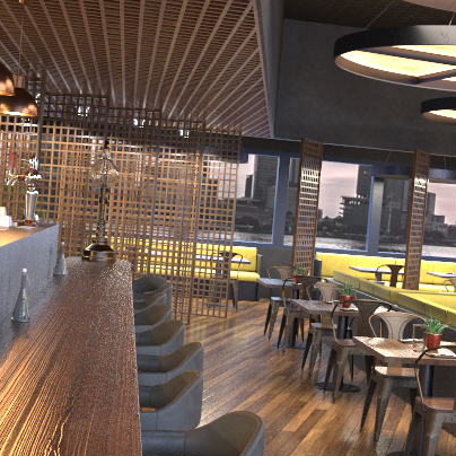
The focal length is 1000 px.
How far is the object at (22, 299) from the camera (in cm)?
392.6
